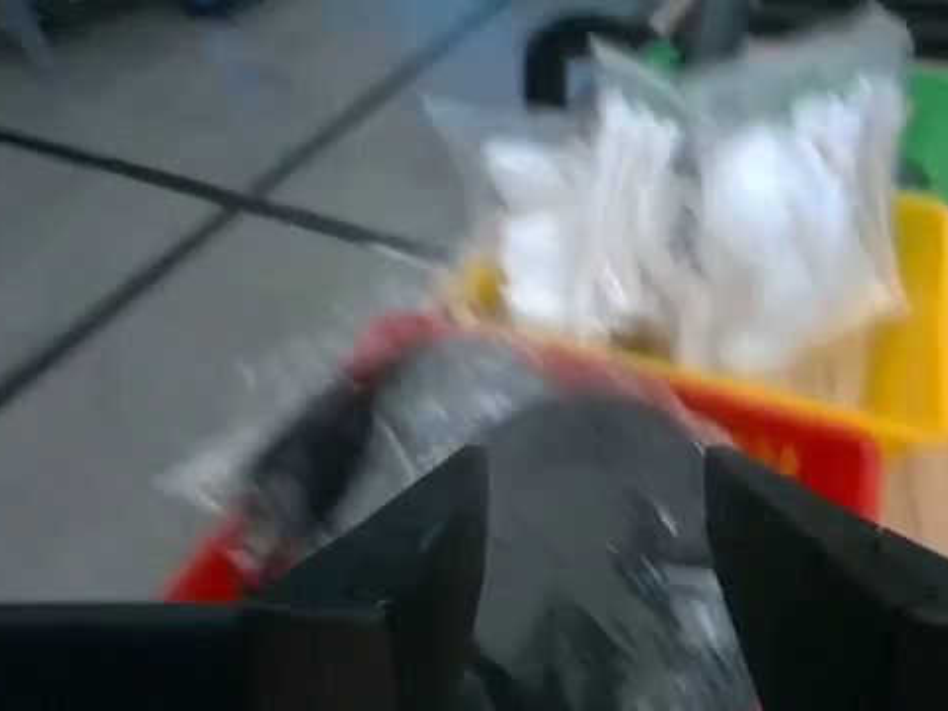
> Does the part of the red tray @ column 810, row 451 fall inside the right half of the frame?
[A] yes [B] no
A
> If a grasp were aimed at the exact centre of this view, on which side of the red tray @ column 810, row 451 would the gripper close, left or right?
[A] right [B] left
B
